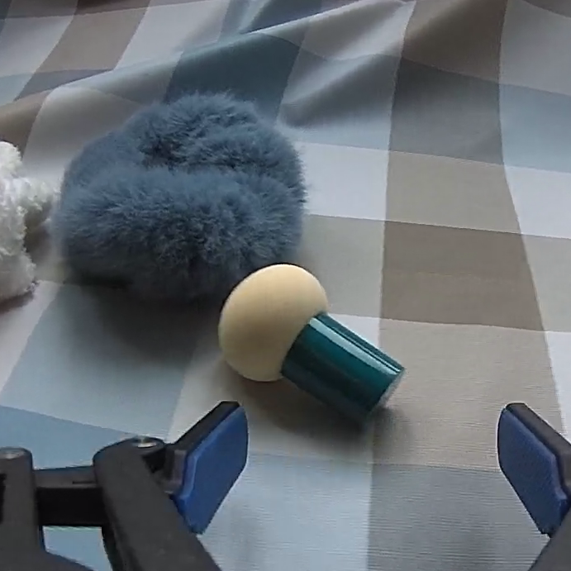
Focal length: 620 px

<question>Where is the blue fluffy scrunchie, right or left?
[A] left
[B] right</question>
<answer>A</answer>
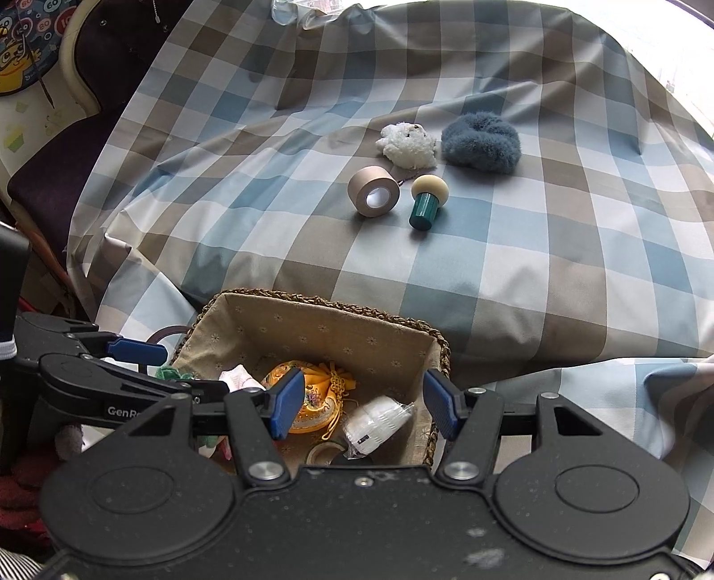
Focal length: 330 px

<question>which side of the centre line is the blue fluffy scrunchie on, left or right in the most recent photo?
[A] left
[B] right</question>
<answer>B</answer>
